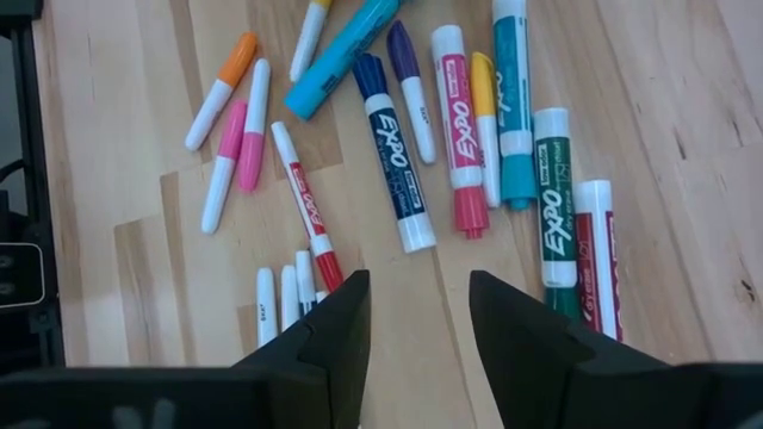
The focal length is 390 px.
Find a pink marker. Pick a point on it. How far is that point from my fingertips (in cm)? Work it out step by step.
Where the fingertips would meet: at (420, 282), depth ≈ 10.9 cm
Pink marker: at (250, 162), depth ≈ 24.5 cm
Ahead = object depth - fingertip depth = 24.5 - 10.9 = 13.6 cm
Right of the fingertips ≈ -9.4 cm
Down from the fingertips ≈ -5.3 cm
Straight-line distance = √(ahead² + right² + down²) = √(13.6² + (-9.4)² + (-5.3)²) = 17.4 cm
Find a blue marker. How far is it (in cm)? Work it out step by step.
Location: (318, 81)
Opposite edges: (332, 43), (354, 61)
Size in pixels = √((354 - 332)² + (61 - 43)²) = 28 px
True size ≈ 1.7 cm
Depth = focal length × true size / size in pixels = 390 × 1.7 / 28 = 23.7 cm
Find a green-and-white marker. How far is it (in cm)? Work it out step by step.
Location: (552, 118)
Opposite edges: (539, 215), (573, 213)
Size in pixels = √((573 - 539)² + (215 - 213)²) = 34 px
True size ≈ 1.7 cm
Depth = focal length × true size / size in pixels = 390 × 1.7 / 34 = 19.5 cm
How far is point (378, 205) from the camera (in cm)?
23.4
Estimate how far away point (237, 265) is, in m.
0.25
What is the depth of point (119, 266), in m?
0.27
